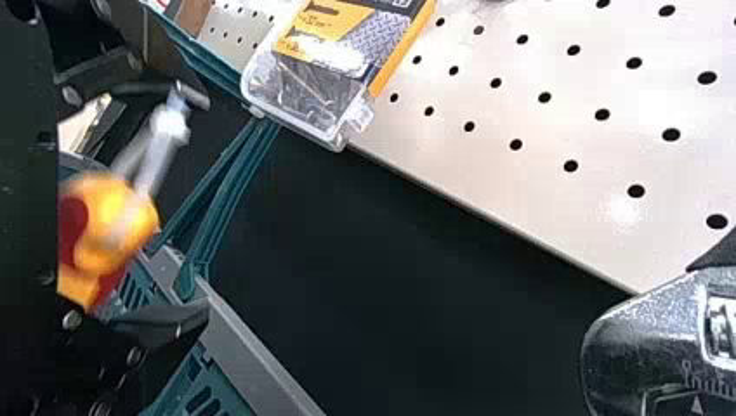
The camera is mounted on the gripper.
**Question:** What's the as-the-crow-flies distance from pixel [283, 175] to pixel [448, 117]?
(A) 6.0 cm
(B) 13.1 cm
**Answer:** B

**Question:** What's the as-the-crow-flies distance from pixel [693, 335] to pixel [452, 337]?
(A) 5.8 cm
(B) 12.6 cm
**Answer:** B

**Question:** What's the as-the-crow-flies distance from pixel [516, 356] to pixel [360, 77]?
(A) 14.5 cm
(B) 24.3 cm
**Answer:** A

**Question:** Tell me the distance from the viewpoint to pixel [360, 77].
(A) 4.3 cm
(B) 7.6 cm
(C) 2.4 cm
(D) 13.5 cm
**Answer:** D

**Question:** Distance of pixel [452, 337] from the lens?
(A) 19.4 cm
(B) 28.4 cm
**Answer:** A

